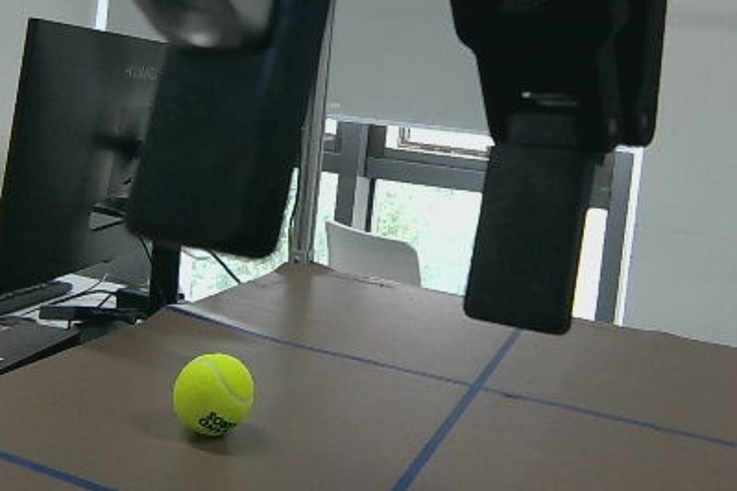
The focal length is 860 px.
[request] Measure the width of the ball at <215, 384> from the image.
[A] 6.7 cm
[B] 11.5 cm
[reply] [A]
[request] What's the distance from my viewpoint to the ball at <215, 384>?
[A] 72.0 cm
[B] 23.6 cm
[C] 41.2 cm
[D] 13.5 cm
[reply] [A]
